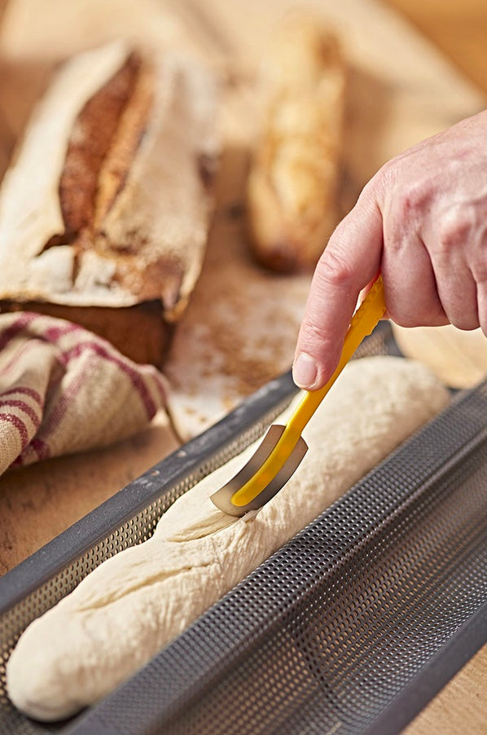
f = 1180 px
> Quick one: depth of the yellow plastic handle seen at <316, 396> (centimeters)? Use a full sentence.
The yellow plastic handle seen at <316, 396> has a depth from the camera of 48.9 cm.
